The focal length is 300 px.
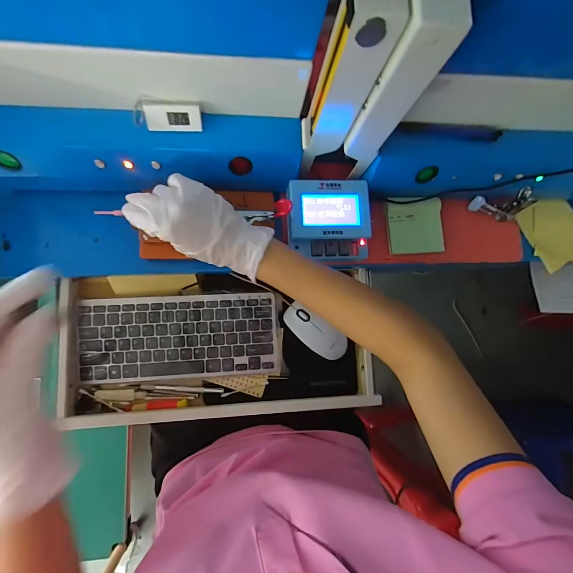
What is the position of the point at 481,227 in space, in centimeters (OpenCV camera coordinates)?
(26.9, -8.2, 41.8)

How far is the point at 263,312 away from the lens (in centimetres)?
44.2

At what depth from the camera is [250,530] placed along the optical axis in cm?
25.7

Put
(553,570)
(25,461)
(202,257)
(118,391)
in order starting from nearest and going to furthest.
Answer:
(553,570) → (25,461) → (202,257) → (118,391)

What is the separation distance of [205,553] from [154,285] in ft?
1.022

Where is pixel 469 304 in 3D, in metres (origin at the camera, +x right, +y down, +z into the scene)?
(0.652, 0.065, 1.077)

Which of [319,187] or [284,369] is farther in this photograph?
[284,369]

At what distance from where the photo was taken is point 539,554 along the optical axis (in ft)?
0.565

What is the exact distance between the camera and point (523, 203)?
1.303ft

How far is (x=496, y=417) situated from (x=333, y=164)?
0.318 metres

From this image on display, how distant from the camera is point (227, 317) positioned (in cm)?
43.6

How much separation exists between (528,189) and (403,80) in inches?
11.00

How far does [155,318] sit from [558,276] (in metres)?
0.698

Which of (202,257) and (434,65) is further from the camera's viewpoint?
(202,257)

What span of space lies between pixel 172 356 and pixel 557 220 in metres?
0.590

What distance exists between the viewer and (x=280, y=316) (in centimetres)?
45.0

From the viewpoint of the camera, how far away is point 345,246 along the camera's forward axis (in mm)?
376

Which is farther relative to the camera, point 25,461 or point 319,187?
point 319,187

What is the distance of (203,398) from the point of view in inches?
17.00

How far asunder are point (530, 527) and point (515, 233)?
370 mm

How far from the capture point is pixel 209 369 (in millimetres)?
434

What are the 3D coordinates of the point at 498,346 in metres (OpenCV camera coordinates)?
(0.837, 0.238, 1.201)

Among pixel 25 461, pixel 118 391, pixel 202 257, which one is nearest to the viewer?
pixel 25 461
